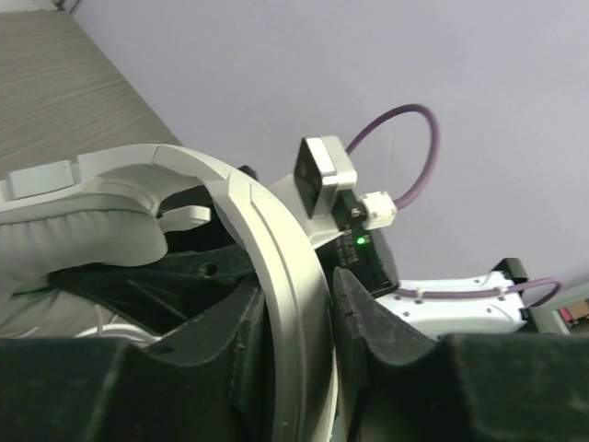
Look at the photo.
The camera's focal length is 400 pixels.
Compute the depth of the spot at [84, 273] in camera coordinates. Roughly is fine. That's 20 centimetres.
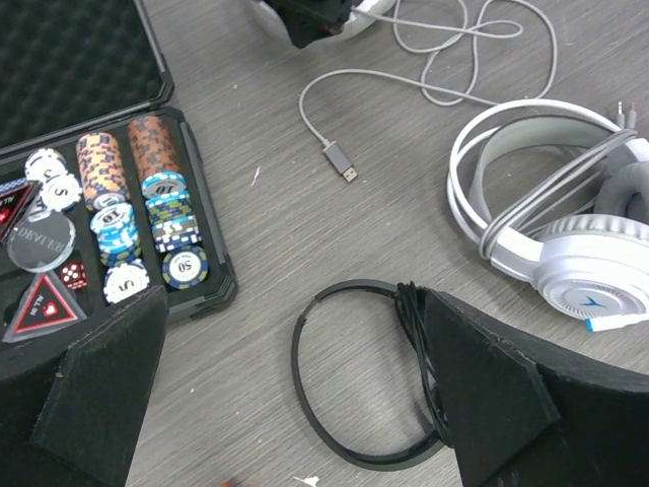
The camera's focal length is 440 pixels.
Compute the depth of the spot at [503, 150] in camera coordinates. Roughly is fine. That's 46 centimetres.
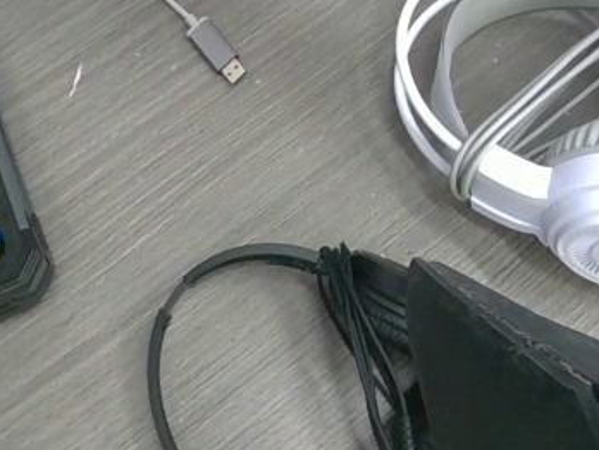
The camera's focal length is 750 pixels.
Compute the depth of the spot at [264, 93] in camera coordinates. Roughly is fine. That's 46 centimetres.
